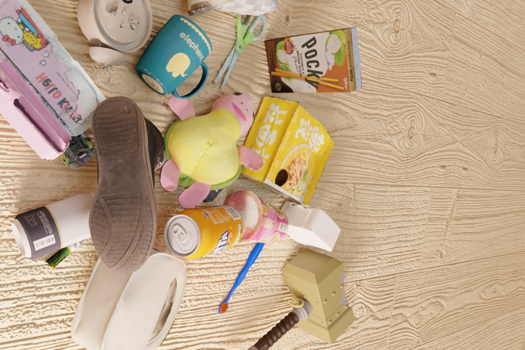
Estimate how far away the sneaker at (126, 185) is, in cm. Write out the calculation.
Edges: (128, 99), (125, 273)
Real size across the line of sight ≈ 24.9 cm
Size in the image = √((128 - 125)² + (273 - 99)²) = 174 px
Focal length ≈ 460 px
Distance from the camera = focal length × real size / size in the image = 460 × 24.9 / 174 = 65.8 cm
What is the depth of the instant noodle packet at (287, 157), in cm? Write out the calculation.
Edges: (297, 102), (262, 186)
Real size across the line of sight ≈ 18.2 cm
Size in the image = √((297 - 262)² + (186 - 102)²) = 91 px
Distance from the camera = focal length × real size / size in the image = 460 × 18.2 / 91 = 92.0 cm
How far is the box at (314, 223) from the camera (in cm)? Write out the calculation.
Edges: (281, 211), (338, 226)
Real size across the line of sight ≈ 12.0 cm
Size in the image = √((338 - 281)² + (226 - 211)²) = 59 px
Distance from the camera = focal length × real size / size in the image = 460 × 12.0 / 59 = 93.6 cm
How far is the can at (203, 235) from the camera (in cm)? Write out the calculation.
Edges: (165, 241), (241, 218)
Real size across the line of sight ≈ 13.3 cm
Size in the image = √((241 - 165)² + (241 - 218)²) = 79 px
Distance from the camera = focal length × real size / size in the image = 460 × 13.3 / 79 = 77.4 cm
